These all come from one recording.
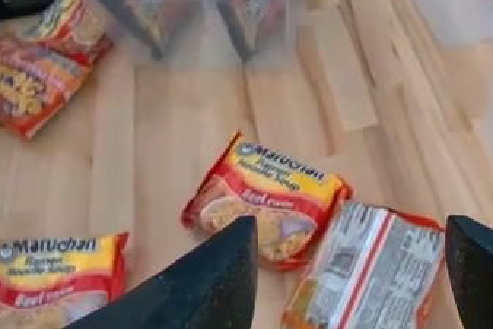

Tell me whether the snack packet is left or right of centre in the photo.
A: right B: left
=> B
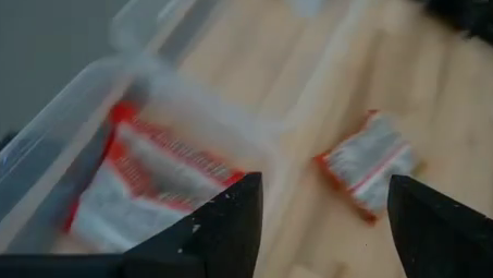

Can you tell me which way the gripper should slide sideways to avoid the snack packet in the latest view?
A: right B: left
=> B
